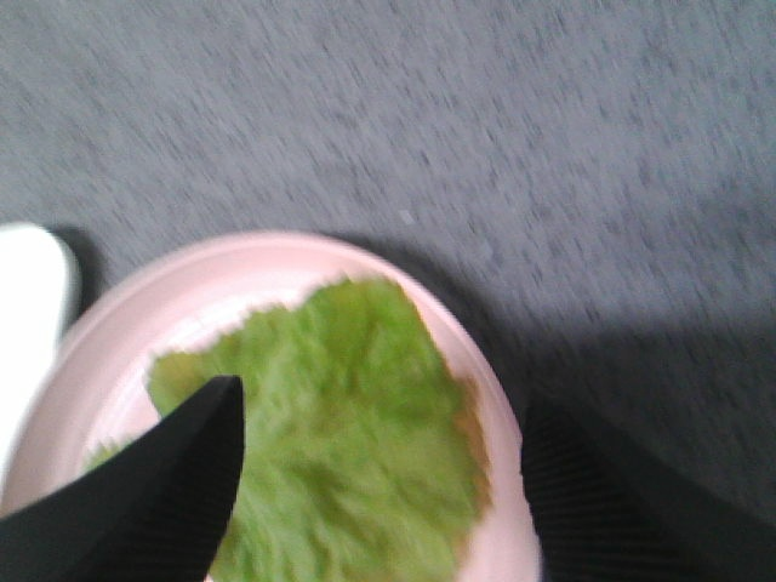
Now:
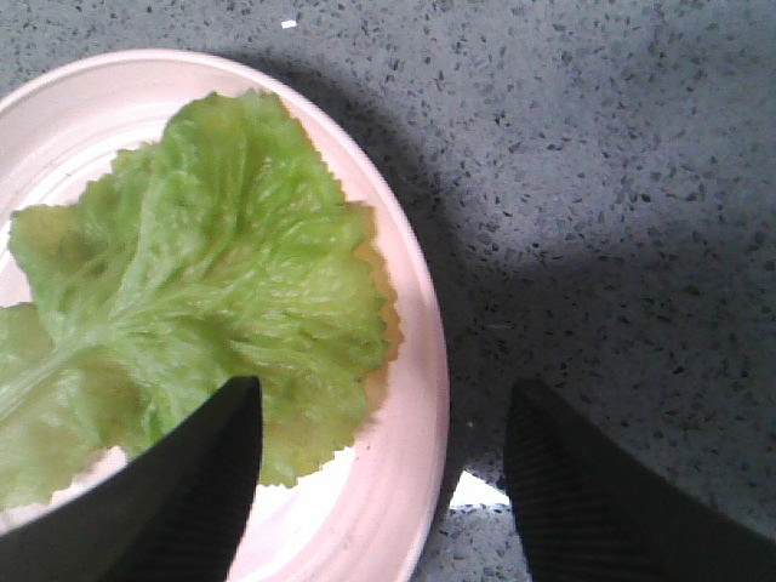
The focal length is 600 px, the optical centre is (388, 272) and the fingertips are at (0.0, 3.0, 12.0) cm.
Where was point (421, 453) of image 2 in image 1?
out of view
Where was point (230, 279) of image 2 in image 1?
[337, 431]
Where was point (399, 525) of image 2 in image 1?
out of view
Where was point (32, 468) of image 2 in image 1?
out of view
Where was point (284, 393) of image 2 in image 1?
[376, 547]
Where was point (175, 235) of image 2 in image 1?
[296, 392]
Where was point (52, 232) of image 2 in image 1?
[183, 374]
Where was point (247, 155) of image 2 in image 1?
[366, 329]
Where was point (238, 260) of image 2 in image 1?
[345, 415]
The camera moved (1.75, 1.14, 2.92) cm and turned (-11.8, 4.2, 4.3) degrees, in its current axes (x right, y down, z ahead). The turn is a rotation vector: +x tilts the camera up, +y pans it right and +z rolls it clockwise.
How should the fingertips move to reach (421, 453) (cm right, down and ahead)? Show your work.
Same point in image 1: out of view, so can't triangulate
Estimated depth ≈ 16.4 cm
Right of the camera = (x − centre x) × depth / focal length = (421 − 388) × 16.4 / 600 = 0.9 cm
Down from the camera = (y − centre y) × depth / focal length = (453 − 272) × 16.4 / 600 = 4.9 cm
Offset = (right, down, depth) − fingertips = (0.9, 4.9, 16.4) − (0.0, 3.0, 12.0) = (0.9, 1.9, 4.4) cm
Would the fingertips close on that exact spot? no
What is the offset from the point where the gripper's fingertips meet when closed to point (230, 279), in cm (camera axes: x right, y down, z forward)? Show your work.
Same point in image 1: (337, 431)
Lens distortion: small
Without the rotation = (337, 431) rotated by (11.8, -4.2, -4.3) degrees = (302, 310)
Parallax in x = 302 − 230 = 72 px
Pixels from centre = 302 − 388 = -86 px
Depth = (focal length × move right − pixels from centre × move ahead) / parallax = (600 × 1.75 − (-86) × 2.92) / 72 = (1050 − (-251.12)) / 72 = 1301.12 / 72 = 18.1 cm
Right of the camera = (x − centre x) × depth / focal length = (230 − 388) × 18.1 / 600 = -4.8 cm
Down from the camera = (y − centre y) × depth / focal length = (279 − 272) × 18.1 / 600 = 0.2 cm
Offset = (right, down, depth) − fingertips = (-4.8, 0.2, 18.1) − (0.0, 3.0, 12.0) = (-4.8, -2.8, 6.1) cm
Would the fingertips close on that exact spot? no
